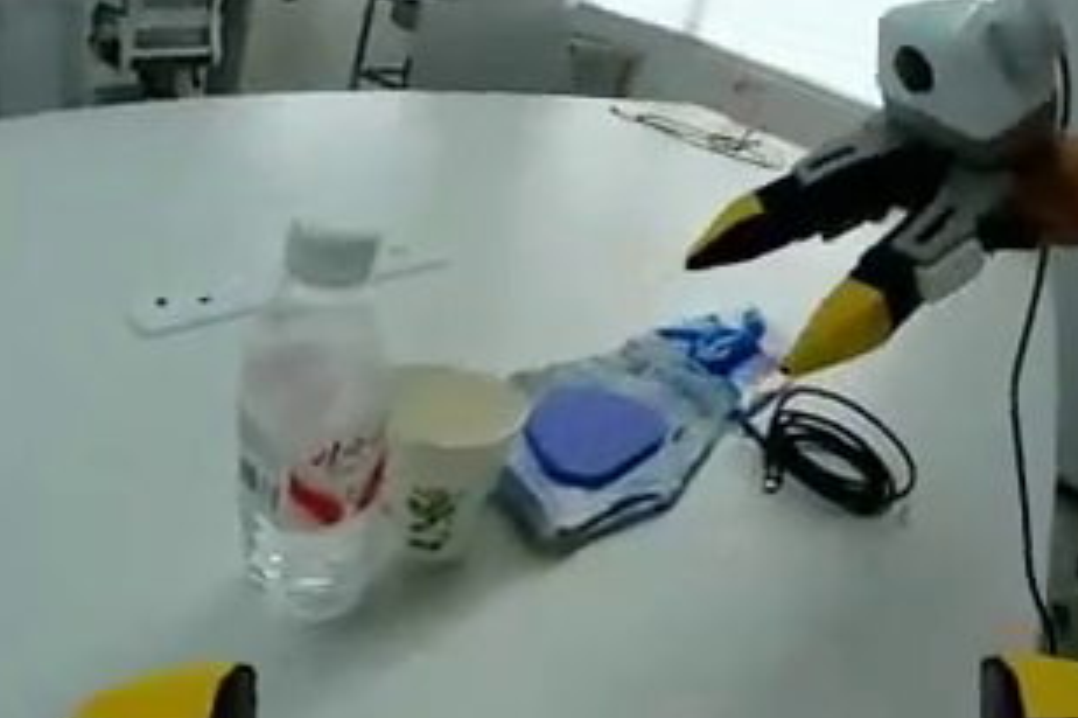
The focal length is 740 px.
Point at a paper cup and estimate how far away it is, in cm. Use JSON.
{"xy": [446, 457], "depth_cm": 30.5}
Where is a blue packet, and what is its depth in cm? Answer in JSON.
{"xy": [614, 439], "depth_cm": 46.6}
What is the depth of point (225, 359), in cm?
43.2
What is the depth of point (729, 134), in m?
1.812
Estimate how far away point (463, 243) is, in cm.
70.7
